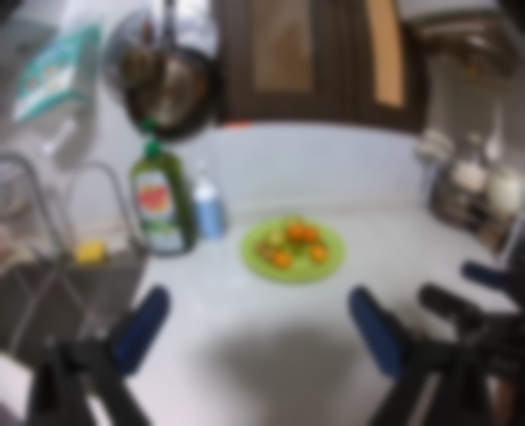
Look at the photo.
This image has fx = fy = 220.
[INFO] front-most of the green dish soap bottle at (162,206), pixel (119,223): The green dish soap bottle at (162,206).
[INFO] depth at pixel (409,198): 64 cm.
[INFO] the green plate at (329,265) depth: 39 cm.
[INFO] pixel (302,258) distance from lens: 43 cm.
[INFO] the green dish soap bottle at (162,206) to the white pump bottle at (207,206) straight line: 10 cm.
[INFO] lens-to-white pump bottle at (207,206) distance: 45 cm.
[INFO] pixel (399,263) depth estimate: 40 cm.
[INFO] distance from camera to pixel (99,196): 48 cm.
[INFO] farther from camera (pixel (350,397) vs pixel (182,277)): Pixel (182,277).
